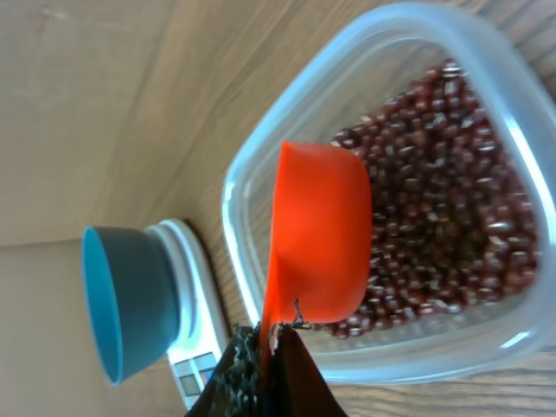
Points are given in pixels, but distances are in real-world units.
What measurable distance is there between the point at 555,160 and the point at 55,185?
84.4cm

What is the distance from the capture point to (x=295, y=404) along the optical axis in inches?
2.32

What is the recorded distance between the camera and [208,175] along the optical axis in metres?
0.40

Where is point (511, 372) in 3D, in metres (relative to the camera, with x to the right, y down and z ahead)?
(0.103, 0.073, 0.169)

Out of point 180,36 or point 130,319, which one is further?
point 180,36

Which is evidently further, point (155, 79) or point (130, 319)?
point (155, 79)

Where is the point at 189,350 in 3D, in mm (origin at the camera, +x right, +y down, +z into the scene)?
(-98, 157, 425)

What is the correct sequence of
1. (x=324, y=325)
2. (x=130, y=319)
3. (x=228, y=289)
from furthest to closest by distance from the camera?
(x=228, y=289), (x=130, y=319), (x=324, y=325)

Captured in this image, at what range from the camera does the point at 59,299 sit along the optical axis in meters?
1.06

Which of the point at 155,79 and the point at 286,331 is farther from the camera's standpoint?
the point at 155,79

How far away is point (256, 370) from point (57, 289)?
1186 mm

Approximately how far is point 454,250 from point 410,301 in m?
0.03

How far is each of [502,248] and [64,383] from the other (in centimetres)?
117.8

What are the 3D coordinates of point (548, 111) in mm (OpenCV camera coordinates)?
(65, -23, 91)

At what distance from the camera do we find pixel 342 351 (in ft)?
0.55

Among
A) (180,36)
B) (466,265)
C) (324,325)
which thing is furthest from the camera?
(180,36)

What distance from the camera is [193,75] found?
0.40 meters

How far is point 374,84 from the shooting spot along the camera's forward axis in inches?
6.11

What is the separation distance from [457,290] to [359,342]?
0.171ft

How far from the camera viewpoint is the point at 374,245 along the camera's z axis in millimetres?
184

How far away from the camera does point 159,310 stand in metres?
0.37

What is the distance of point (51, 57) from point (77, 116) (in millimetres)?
131

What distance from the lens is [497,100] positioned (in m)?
0.09
